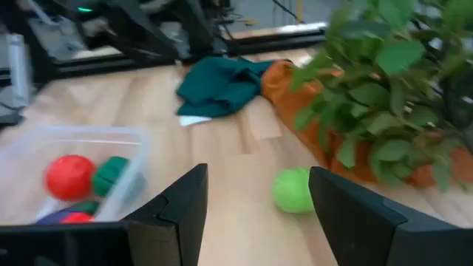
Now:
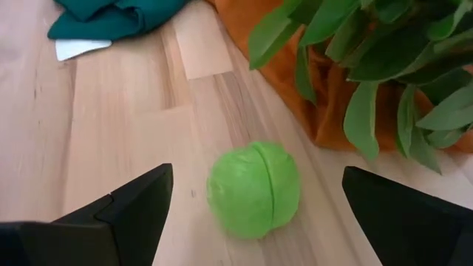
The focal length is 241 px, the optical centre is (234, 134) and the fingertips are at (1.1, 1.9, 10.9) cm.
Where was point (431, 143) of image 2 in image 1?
[395, 175]
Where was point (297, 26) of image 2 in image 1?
[316, 114]
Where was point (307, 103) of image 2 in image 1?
[326, 155]
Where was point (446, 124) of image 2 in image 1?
[389, 156]
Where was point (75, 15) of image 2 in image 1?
[191, 103]
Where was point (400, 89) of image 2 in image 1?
[371, 143]
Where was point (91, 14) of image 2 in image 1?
[200, 102]
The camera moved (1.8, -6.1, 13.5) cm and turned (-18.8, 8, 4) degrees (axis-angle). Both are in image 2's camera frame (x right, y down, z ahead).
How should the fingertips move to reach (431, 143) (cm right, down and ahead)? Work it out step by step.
Same point in image 1: (395, 175)
Lens distortion: small
With the camera's turn undone = (395, 175) rotated by (18.8, -8, -4) degrees = (350, 86)
Disparity in x = 350 - 431 = -81 px
Pixels from centre = 350 - 234 = 116 px
Depth = (focal length * move right - pixels from centre * move ahead) / disparity = (241 * 1.8 - 116 * 13.5) / (-81) = (433.8 - 1566) / (-81) = -1132.2 / (-81) = 14.0 cm
Right of the camera: about 11.6 cm
Down from the camera: about 0.6 cm
Offset = (right, down, depth) - fingertips = (11.6, 0.6, 14.0) - (1.1, 1.9, 10.9) = (10.5, -1.3, 3.1) cm
If I closed now, would that point be between the fingertips? no
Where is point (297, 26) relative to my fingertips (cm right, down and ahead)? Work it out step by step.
Same point in image 1: (316, 114)
Lens distortion: small, but the shift is too small to rely on once the turn is undone
Depth by eye: about 13.0 cm
Right of the camera = (x - centre x) * depth / focal length = (297 - 234) * 13.0 / 241 = 3.4 cm
Down from the camera = (y - centre y) * depth / focal length = (26 - 134) * 13.0 / 241 = -5.8 cm
Offset = (right, down, depth) - fingertips = (3.4, -5.8, 13.0) - (1.1, 1.9, 10.9) = (2.3, -7.7, 2.1) cm
If I closed now, would that point be between the fingertips? no
